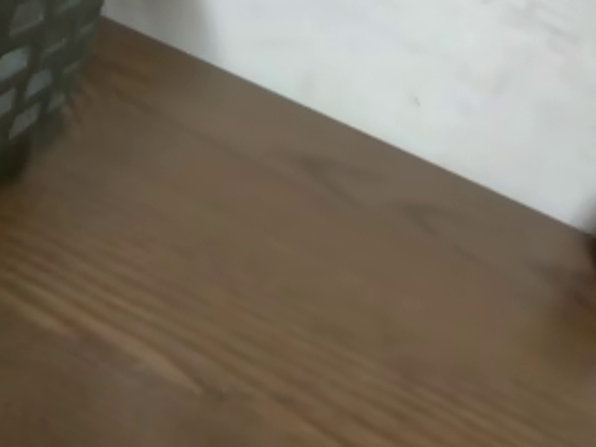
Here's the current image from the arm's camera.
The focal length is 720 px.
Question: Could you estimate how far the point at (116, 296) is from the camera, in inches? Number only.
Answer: 13.8

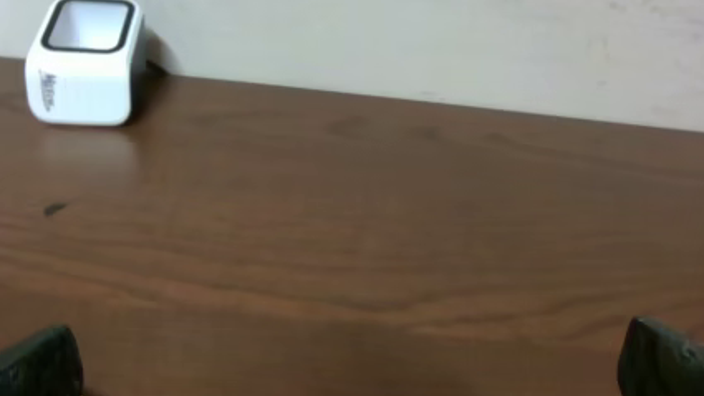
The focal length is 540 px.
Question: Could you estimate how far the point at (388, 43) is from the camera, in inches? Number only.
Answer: 22.8

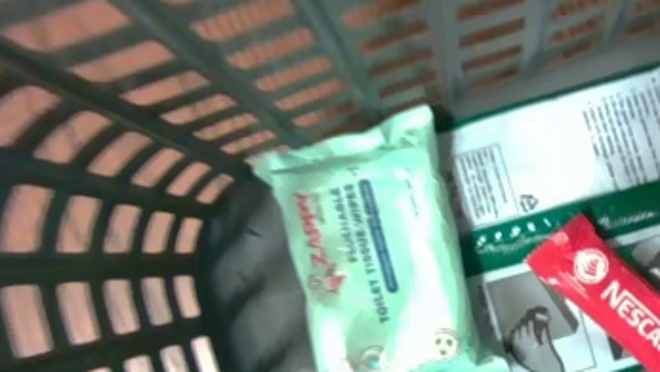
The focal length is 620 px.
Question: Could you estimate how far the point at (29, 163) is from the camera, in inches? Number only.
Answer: 8.1

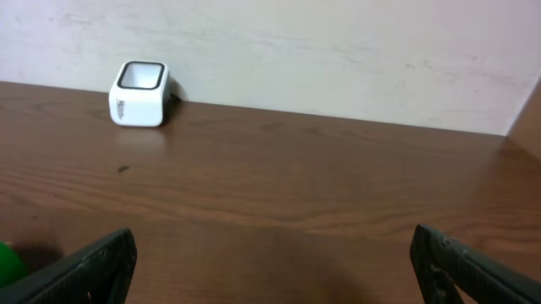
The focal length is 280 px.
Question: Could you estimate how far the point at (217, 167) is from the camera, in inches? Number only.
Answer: 16.0

